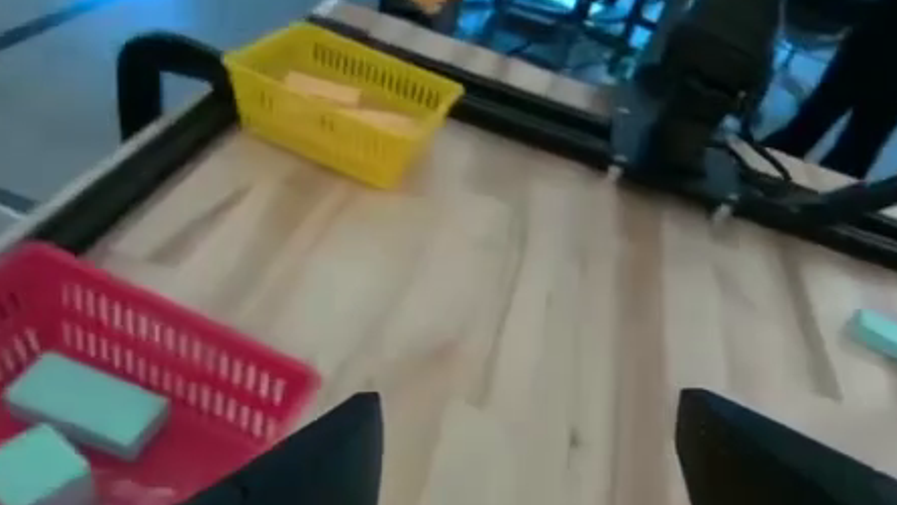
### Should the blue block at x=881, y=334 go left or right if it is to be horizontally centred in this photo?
left

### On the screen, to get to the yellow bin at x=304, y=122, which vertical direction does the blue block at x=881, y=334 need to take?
up

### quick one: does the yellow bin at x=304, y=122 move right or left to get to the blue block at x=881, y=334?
right

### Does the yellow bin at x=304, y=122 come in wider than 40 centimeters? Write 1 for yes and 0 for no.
0

